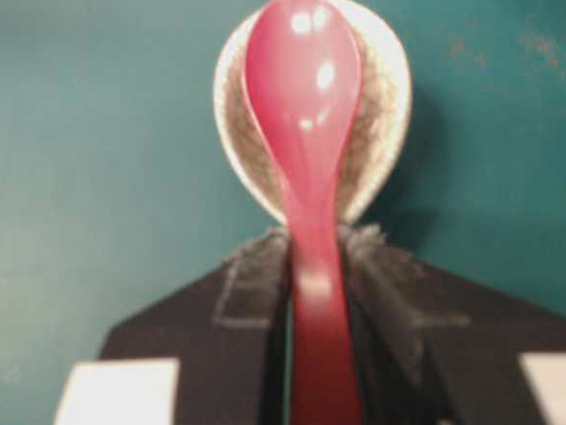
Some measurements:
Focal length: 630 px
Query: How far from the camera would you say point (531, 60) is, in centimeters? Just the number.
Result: 23.5
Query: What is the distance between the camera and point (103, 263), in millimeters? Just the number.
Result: 209
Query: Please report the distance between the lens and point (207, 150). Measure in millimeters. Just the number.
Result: 228
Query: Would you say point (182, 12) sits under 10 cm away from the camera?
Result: no
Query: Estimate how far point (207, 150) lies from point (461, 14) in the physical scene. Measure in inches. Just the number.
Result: 4.4
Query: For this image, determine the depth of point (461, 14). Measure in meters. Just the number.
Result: 0.249
